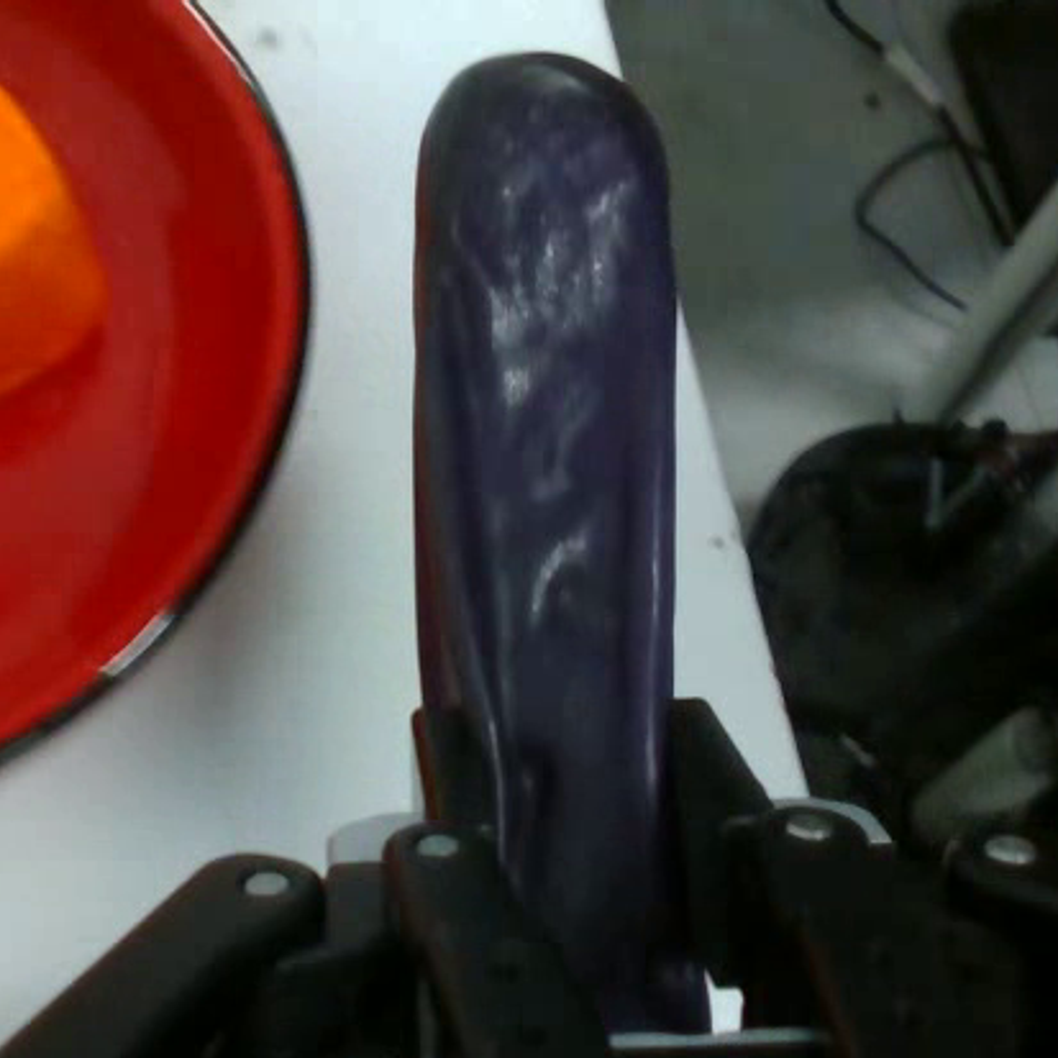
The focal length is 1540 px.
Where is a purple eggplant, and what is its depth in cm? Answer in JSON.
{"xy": [541, 262], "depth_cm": 18.2}
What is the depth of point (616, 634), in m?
0.178
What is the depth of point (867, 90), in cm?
109.7
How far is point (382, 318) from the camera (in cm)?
37.8
